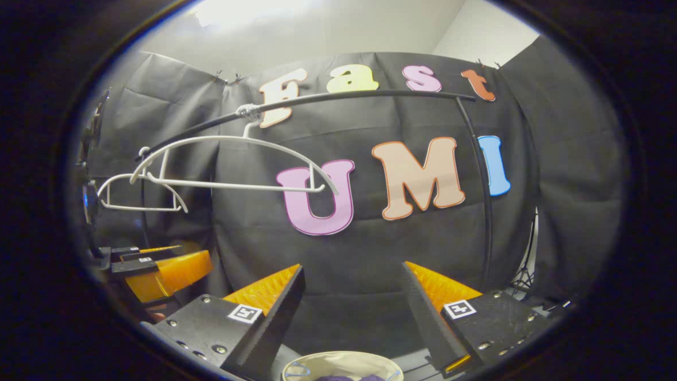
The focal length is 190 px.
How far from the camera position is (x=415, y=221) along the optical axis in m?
0.589

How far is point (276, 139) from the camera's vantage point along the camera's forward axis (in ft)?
2.346

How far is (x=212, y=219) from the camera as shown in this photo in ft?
2.062

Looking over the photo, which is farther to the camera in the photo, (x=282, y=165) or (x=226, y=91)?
(x=226, y=91)

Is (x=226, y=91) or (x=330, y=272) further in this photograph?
(x=226, y=91)

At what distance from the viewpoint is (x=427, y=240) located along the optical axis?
1.872 ft

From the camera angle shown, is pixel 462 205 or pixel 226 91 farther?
pixel 226 91

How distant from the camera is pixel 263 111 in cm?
32.2

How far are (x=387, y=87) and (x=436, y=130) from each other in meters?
0.317

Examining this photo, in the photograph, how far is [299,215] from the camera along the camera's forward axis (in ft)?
2.119

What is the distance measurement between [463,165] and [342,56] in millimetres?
897

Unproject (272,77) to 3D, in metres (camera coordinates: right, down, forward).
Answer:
(-0.380, -0.707, 0.785)

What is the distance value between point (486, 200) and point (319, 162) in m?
0.557

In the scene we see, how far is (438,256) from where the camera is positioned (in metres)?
0.551

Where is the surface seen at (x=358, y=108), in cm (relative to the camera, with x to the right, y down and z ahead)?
(7.9, -38.6, 68.1)

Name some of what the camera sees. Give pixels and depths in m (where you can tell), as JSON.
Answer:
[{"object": "rail", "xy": [349, 94], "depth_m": 0.310}, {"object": "hamper", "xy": [343, 361]}]

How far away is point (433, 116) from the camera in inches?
24.96

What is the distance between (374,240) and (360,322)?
0.406 meters
